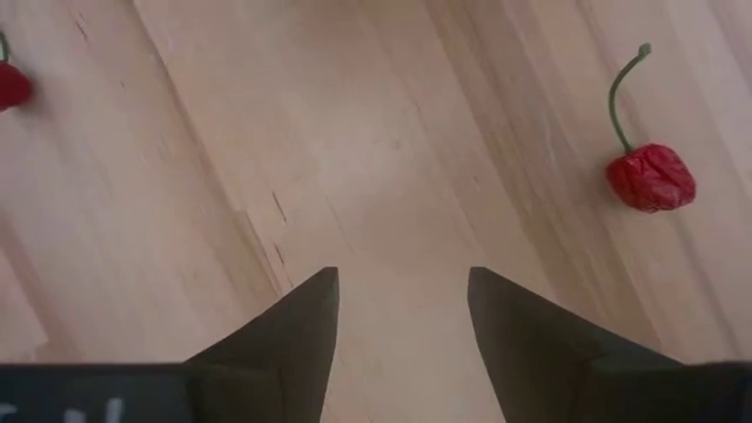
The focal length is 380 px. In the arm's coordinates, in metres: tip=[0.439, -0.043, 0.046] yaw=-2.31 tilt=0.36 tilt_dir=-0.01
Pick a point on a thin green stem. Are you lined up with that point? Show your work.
Thin green stem: at (612, 98)
Where the gripper would land: (428, 247)
Offset right in the image ≈ 0.065 m
Offset up in the image ≈ 0.058 m
Image right, in the arm's axes = (cos(yaw), sin(yaw)) = (cos(-2.31), sin(-2.31)) = (-0.674, -0.739)
Image up, in the arm's axes = (-sin(yaw), cos(yaw)) = (0.739, -0.674)
Move = offset right · image right + offset up · image up = 0.065 · (-0.674, -0.739) + 0.058 · (0.739, -0.674) = (-0.001, -0.087) m
Goal = tip + move = (0.439, -0.043) + (-0.001, -0.087) = (0.438, -0.130) m
Length of the move = √((-0.001)² + (-0.087)²) = 0.087 m
Lined up (within 0.02 m)? 0.087 ≥ 0.02, so no
